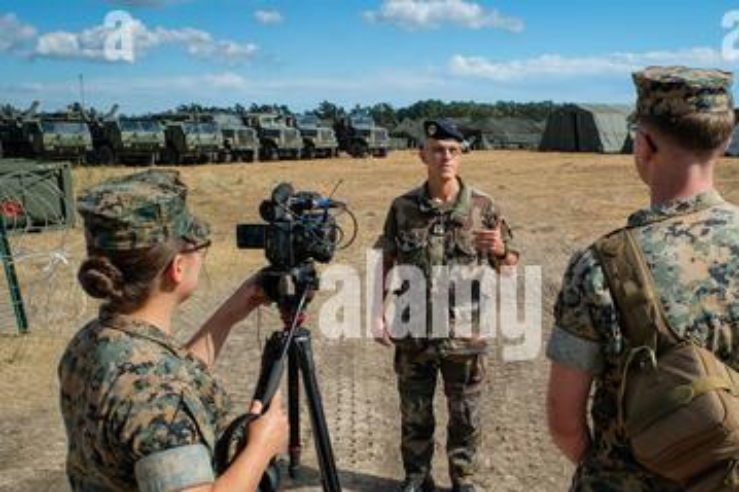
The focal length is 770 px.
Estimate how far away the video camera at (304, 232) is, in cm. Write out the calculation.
Edge pixels: (235, 228), (357, 228)
Physical size ≈ 36.3 cm
Size in pixels = 357 - 235 = 122 px
Distance = focal length · physical size / size in pixels = 770 · 36.3 / 122 = 229.1 cm
